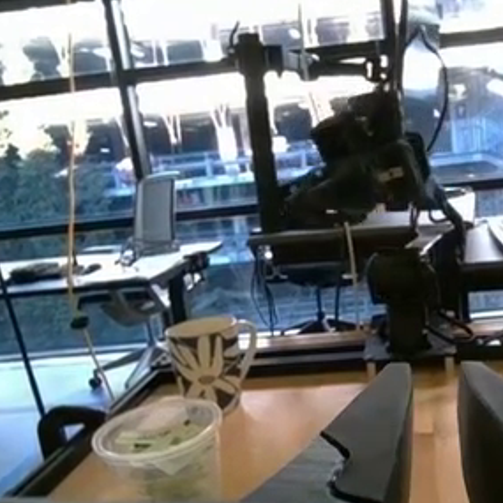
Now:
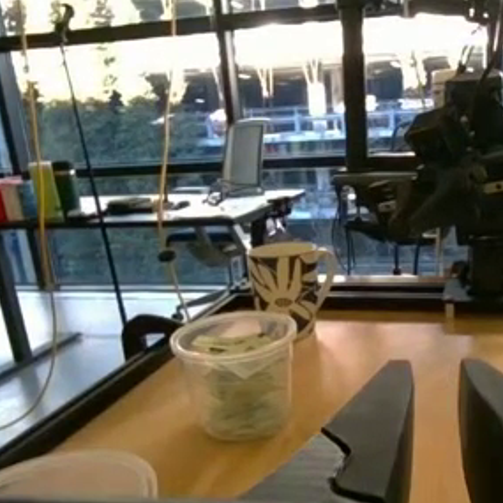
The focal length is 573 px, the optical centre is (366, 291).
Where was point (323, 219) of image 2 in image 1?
[243, 262]
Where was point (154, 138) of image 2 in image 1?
[57, 191]
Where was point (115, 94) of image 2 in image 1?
[11, 148]
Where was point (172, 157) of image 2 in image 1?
[78, 215]
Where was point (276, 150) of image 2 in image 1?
[189, 200]
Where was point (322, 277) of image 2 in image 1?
[244, 345]
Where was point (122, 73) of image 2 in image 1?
[18, 126]
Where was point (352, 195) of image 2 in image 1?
[268, 253]
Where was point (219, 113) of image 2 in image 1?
[126, 163]
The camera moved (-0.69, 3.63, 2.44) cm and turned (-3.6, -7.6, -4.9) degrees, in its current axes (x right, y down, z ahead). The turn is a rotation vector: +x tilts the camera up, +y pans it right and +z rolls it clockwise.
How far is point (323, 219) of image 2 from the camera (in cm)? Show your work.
In image 1: (243, 262)
Lens distortion: small
Corrected for the turn = (243, 262) rotated by (3.6, 7.6, 4.9) degrees = (325, 220)
Shift in x = 325 - 323 = 2 px, too small to triangulate
Depth by eye ≈ 345.2 cm
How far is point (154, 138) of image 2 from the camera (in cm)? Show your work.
In image 1: (57, 191)
Lens distortion: small
Corrected for the turn = (57, 191) rotated by (3.6, 7.6, 4.9) degrees = (156, 139)
Shift in x = 156 - 154 = 2 px, too small to triangulate
Depth by eye ≈ 351.6 cm
